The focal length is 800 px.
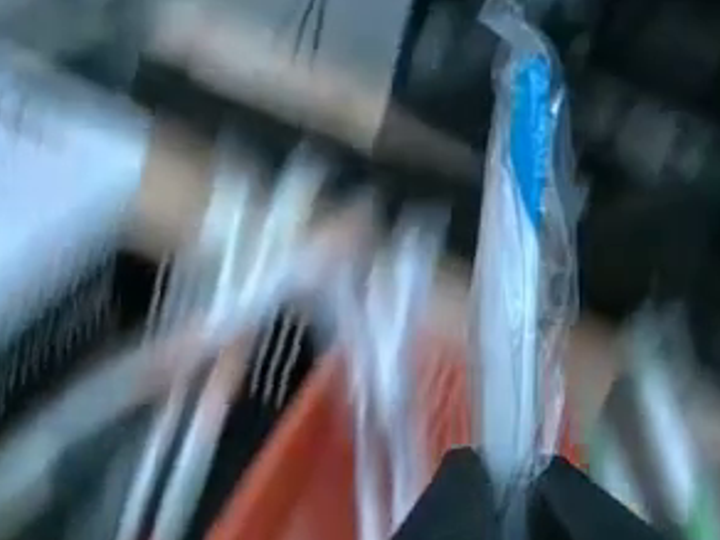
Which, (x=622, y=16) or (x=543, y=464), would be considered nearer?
(x=543, y=464)

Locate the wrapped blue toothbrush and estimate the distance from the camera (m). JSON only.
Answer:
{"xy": [511, 472], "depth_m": 0.095}

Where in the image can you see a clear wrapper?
(521, 191)

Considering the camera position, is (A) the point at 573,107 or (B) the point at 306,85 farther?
(B) the point at 306,85

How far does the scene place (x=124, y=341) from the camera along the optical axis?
37.4cm

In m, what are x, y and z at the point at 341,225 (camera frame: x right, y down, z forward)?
(-0.007, -0.019, 0.355)

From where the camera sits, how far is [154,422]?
31.2 centimetres

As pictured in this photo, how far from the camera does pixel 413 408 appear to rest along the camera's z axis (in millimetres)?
325

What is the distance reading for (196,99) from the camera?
551mm

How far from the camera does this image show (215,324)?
0.329 metres

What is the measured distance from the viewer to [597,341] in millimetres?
472

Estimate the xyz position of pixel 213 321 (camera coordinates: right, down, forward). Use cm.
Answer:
(-5.9, 2.2, 33.0)

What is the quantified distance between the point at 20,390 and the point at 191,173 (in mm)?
224

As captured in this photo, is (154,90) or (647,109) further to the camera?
(154,90)

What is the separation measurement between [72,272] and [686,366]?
0.258 metres

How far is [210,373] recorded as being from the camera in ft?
1.061

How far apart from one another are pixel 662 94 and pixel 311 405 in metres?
0.169

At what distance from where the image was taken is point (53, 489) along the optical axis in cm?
29.5

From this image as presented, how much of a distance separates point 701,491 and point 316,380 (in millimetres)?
159
